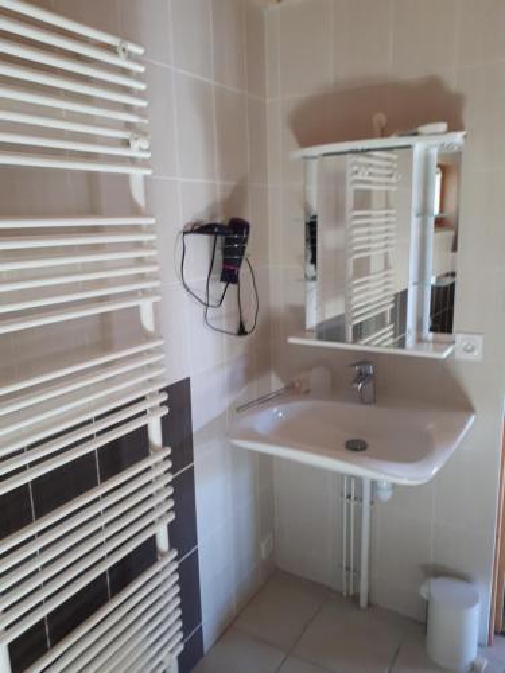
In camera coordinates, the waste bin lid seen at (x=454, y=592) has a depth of 7.7 feet.
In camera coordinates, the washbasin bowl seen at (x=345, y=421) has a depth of 7.9 feet.
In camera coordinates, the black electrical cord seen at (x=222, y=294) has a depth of 7.7 feet.
